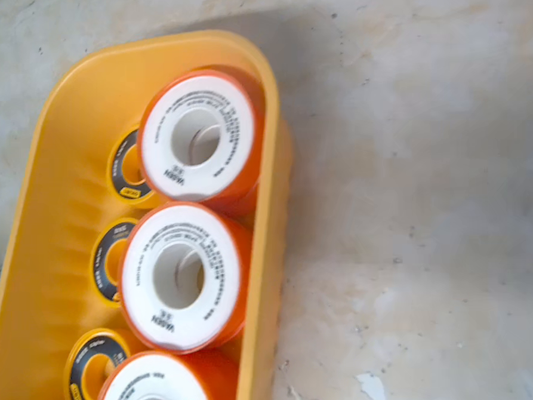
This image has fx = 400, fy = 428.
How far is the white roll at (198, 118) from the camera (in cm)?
21.2
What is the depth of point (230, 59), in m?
0.221
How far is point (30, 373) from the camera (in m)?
0.243
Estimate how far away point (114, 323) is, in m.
0.271
